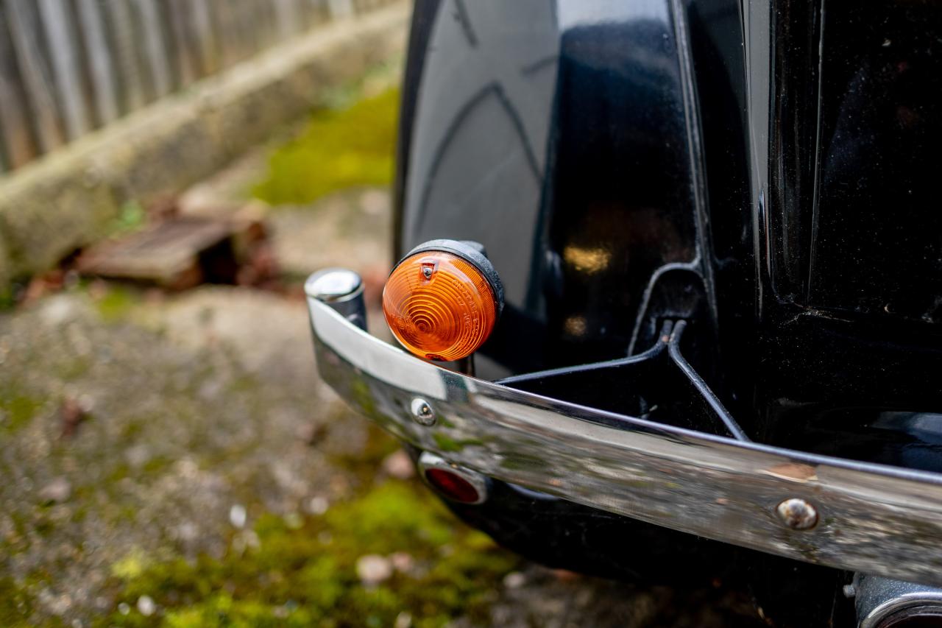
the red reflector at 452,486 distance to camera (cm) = 84.6
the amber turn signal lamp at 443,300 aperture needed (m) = 0.072
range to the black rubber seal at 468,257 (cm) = 74.9
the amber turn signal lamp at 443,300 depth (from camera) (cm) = 74.6
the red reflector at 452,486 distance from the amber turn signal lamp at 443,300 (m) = 0.164
